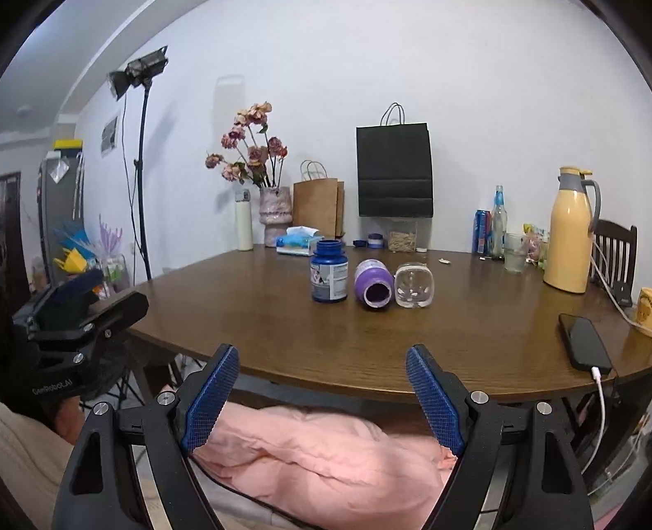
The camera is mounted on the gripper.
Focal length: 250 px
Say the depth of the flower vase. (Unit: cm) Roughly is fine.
94
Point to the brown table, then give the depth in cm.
<471, 327>, 31 cm
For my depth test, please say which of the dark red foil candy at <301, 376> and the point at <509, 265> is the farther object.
Not in this picture.
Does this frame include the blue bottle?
Yes.
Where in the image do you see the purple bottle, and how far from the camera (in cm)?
<374, 284>, 38 cm
